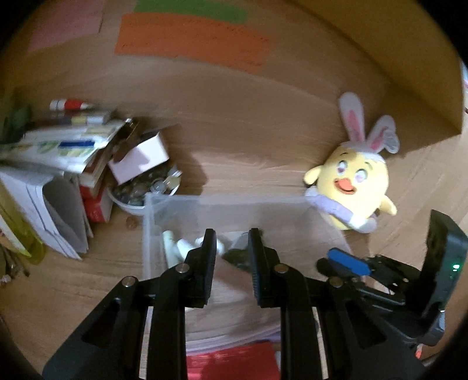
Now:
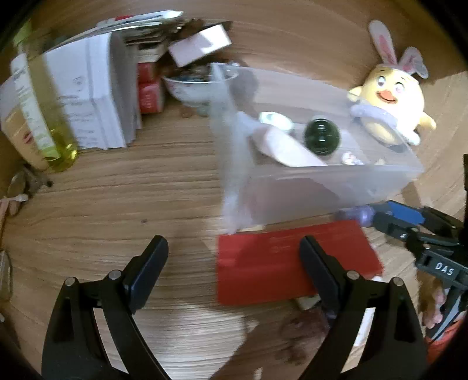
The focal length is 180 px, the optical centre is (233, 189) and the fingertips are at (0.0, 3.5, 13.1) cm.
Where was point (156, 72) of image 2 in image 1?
[100, 187]
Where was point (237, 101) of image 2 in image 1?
[164, 223]
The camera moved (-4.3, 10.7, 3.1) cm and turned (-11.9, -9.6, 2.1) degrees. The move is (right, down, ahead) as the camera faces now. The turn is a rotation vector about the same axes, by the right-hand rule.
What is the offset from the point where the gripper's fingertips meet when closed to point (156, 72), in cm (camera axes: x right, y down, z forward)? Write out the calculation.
Match in image 1: (100, 187)
Lens distortion: too large to triangulate
Depth ~ 17.1 cm
Right of the camera ~ -9.5 cm
Down from the camera ~ -14.2 cm
Offset = (right, down, depth) - fingertips = (-9.5, -14.2, 17.1) - (0.0, 3.5, 13.1) = (-9.5, -17.7, 4.0) cm
Between the fingers? no
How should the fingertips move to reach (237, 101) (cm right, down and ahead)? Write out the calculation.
Match in image 1: (164, 223)
Lens distortion: too large to triangulate
Depth ~ 20.8 cm
Right of the camera ~ 0.4 cm
Down from the camera ~ -11.0 cm
Offset = (right, down, depth) - fingertips = (0.4, -11.0, 20.8) - (0.0, 3.5, 13.1) = (0.4, -14.5, 7.7) cm
Between the fingers? no
